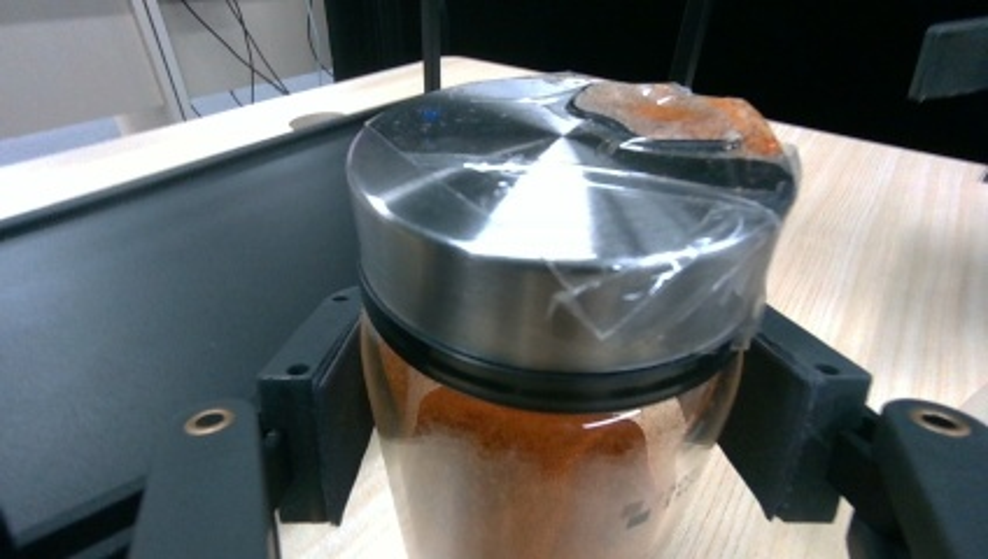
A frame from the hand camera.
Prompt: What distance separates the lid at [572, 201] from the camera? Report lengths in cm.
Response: approximately 6.0 cm

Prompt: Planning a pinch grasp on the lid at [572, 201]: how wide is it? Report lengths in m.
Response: approximately 0.051 m

